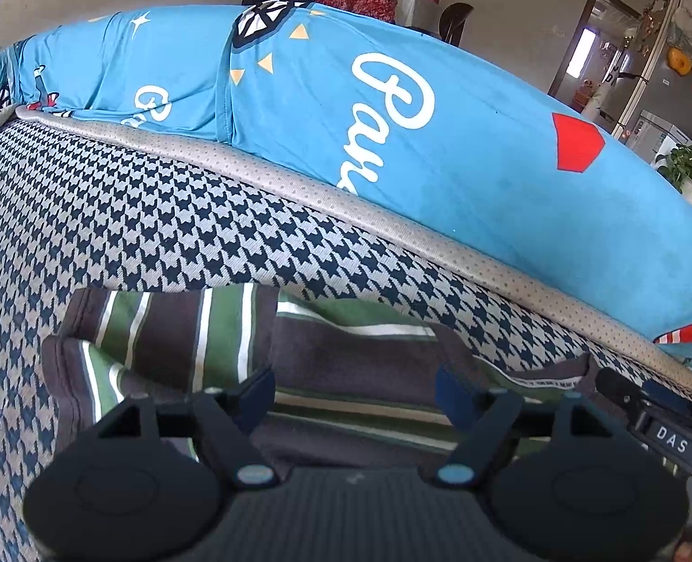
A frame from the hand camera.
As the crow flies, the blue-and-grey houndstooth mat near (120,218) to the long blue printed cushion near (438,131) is 0.294 metres.
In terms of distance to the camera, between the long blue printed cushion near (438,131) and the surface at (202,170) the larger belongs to the surface at (202,170).
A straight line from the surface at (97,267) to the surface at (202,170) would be 0.153 metres long.
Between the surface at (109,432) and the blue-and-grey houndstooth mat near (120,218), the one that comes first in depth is the surface at (109,432).
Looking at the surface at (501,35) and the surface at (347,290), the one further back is the surface at (501,35).
